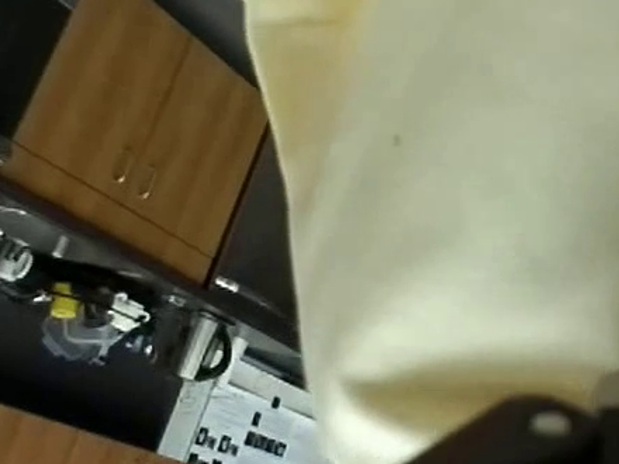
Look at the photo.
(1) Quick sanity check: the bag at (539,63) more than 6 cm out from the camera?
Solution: Yes.
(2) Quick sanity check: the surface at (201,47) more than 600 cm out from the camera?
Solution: No.
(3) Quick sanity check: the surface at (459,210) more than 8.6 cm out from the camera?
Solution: Yes.
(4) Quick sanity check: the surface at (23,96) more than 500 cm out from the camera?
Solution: No.
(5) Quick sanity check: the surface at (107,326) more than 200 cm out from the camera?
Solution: Yes.
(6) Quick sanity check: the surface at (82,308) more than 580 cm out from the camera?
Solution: No.
